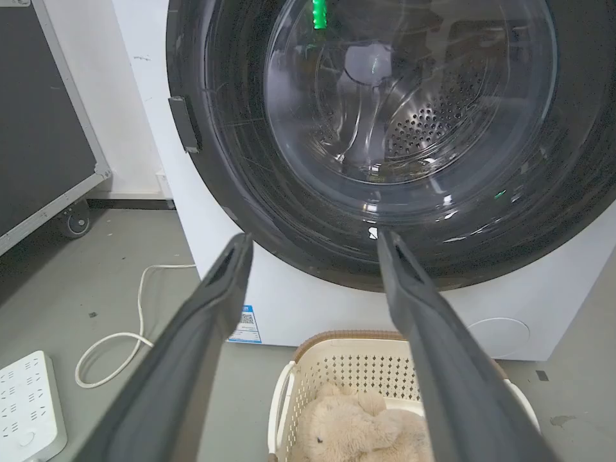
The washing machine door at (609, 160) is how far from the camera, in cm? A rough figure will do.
about 29 centimeters
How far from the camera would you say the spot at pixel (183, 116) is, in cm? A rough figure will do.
about 34 centimeters
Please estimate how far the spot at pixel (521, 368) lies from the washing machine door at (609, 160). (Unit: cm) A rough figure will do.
about 44 centimeters
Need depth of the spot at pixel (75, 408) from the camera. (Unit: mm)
about 598 millimeters
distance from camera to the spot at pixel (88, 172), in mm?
about 1062 millimeters
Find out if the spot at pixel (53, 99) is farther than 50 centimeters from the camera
yes
